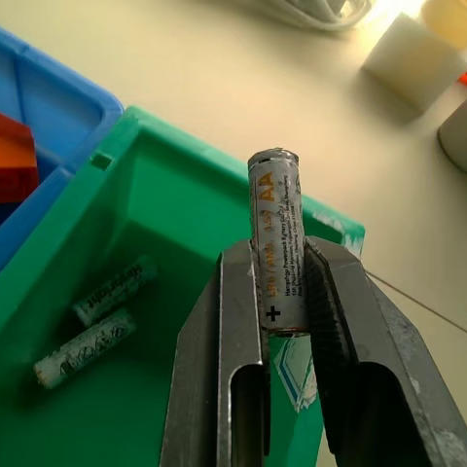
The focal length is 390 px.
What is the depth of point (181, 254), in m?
0.220
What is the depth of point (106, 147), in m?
0.159
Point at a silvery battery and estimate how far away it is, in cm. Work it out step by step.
Pixel: (102, 336)
Edges: (77, 337), (92, 360)
Span in pixels = sqrt((92 - 77)**2 + (360 - 337)**2) = 27 px
Physical span ~ 1.3 cm
Depth = focal length * physical span / span in pixels = 390 * 1.3 / 27 = 18.8 cm
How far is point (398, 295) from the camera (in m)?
0.272
